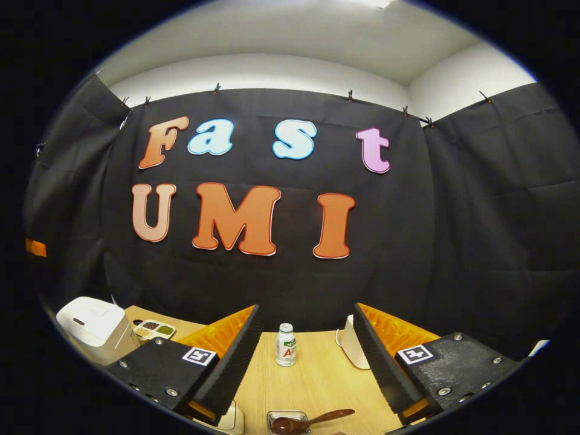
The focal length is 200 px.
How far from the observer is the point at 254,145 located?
813mm

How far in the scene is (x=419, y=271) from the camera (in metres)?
0.796

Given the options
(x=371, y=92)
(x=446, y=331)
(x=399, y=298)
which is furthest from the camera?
(x=371, y=92)

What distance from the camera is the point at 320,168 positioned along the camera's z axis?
0.820m

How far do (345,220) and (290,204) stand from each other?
0.248 m

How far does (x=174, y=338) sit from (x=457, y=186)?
145.2 centimetres

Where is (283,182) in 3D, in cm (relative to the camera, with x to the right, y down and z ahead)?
(-2.8, -17.0, 80.8)

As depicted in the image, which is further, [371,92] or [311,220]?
[371,92]

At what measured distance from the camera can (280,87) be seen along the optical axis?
90.8cm

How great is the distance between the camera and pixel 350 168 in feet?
2.720

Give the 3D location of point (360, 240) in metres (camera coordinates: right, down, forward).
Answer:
(0.311, 0.117, 0.811)

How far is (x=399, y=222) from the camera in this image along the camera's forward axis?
826 millimetres

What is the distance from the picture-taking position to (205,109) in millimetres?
818

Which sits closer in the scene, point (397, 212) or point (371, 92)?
point (397, 212)

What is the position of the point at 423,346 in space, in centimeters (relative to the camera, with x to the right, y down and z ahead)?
(6.6, 7.4, 5.8)

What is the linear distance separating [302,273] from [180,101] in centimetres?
129.2

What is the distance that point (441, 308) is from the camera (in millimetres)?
605

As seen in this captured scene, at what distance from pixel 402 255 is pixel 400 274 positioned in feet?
0.361

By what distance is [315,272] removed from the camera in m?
0.793

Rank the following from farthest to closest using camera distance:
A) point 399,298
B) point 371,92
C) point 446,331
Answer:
point 371,92 > point 399,298 > point 446,331

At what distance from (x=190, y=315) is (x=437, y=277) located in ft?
4.096

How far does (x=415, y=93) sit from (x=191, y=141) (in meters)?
2.147
